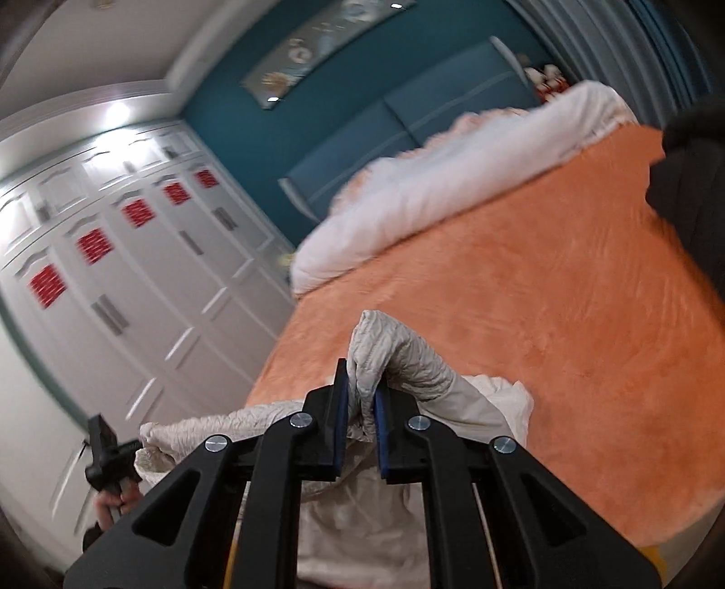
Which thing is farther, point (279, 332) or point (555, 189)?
point (279, 332)

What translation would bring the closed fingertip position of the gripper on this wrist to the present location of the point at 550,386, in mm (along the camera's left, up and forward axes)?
(-239, -81, 165)

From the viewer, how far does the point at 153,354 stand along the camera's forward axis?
1.100 meters

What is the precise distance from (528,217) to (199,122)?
8.339ft

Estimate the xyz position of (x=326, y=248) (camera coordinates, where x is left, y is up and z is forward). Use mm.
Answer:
(170, 204, 1181)

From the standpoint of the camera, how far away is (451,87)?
1.295 m

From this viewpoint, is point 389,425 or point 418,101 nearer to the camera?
point 389,425

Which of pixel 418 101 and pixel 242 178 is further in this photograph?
pixel 242 178

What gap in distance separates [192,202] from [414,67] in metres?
1.754

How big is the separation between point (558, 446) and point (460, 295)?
393 mm

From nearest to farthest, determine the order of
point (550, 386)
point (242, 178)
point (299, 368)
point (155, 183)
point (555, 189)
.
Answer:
1. point (550, 386)
2. point (555, 189)
3. point (299, 368)
4. point (155, 183)
5. point (242, 178)

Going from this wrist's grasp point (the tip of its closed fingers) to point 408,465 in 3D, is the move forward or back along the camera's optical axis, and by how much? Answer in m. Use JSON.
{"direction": "back", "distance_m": 0.062}

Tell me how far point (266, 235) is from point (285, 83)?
4.123ft

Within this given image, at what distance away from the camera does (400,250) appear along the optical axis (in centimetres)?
100.9

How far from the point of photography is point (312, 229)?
2.209m

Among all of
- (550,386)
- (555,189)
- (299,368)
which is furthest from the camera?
(299,368)

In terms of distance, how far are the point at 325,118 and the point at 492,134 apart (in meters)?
1.282

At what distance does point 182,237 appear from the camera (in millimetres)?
1494

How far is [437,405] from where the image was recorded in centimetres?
12.7

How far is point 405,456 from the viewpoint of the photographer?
71 millimetres

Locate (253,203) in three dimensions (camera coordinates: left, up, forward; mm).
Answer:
(957, 785, 2157)

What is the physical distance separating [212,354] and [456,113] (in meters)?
2.014

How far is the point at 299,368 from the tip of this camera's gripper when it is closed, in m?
0.743

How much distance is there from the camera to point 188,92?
5.046 ft

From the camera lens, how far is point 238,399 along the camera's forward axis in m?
1.417

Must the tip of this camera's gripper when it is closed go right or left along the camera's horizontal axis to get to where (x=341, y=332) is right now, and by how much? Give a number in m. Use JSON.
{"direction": "left", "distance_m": 0.072}

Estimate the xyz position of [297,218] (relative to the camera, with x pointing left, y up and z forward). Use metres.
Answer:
(0.551, 0.625, 2.173)
